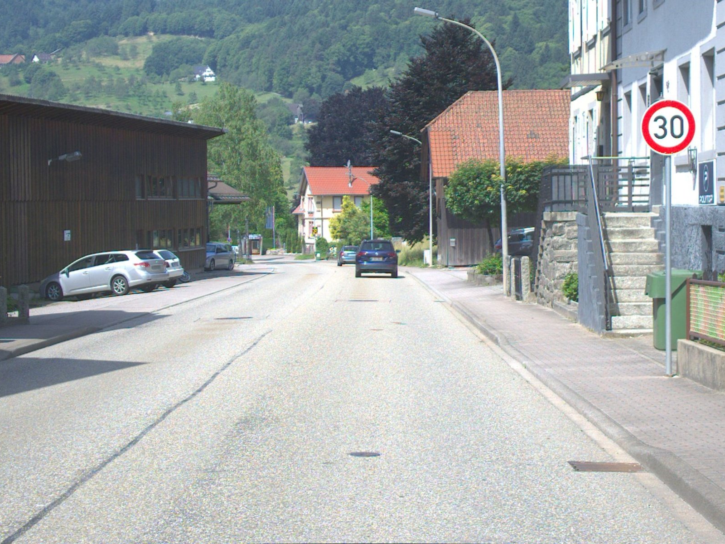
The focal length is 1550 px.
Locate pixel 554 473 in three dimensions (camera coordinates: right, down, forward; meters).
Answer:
(1.29, 1.35, 10.43)

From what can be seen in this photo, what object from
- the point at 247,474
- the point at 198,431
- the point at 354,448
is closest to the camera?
the point at 247,474

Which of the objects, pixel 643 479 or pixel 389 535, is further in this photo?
pixel 643 479

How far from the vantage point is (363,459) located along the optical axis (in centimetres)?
1110

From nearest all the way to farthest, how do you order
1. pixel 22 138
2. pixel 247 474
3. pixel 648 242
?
pixel 247 474 < pixel 648 242 < pixel 22 138

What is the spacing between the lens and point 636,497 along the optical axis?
31.3 feet

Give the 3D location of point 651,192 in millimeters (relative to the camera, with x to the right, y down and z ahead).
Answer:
(5275, -1435, 28363)

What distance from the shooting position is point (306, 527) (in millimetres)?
8322

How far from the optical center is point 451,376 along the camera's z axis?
58.6 ft

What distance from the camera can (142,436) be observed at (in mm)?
11960

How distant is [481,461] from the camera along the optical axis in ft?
36.0

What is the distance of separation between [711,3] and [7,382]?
1161 cm

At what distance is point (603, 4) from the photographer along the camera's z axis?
3457 centimetres

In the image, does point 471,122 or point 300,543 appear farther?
point 471,122

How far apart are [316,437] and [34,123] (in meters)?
45.0

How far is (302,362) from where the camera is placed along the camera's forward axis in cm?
1941

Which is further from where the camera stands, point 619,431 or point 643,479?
point 619,431

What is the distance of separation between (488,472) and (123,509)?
2.75m

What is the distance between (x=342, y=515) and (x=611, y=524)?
58.8 inches

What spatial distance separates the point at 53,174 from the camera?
56951mm

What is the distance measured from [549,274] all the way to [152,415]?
22.0 metres

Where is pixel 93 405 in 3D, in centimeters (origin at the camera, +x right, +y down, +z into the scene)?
(-254, 125, 1466)

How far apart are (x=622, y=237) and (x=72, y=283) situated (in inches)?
1235
